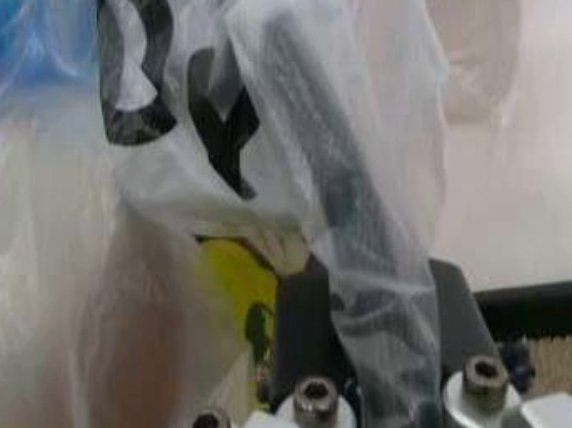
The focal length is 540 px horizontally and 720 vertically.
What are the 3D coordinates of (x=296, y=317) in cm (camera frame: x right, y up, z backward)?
(0.2, -1.6, -11.0)

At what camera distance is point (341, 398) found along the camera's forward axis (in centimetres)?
9.3

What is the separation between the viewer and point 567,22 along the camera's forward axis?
0.378 m

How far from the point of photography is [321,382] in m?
0.091

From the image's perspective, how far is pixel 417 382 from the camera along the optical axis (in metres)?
0.093

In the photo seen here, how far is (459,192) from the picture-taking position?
459 mm

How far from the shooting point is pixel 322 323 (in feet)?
0.352

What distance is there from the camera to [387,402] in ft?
0.305

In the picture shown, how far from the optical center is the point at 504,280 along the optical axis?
0.495 metres

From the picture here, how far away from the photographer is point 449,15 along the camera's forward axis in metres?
0.389

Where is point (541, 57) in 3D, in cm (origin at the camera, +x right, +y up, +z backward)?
(18.5, 8.5, -39.3)
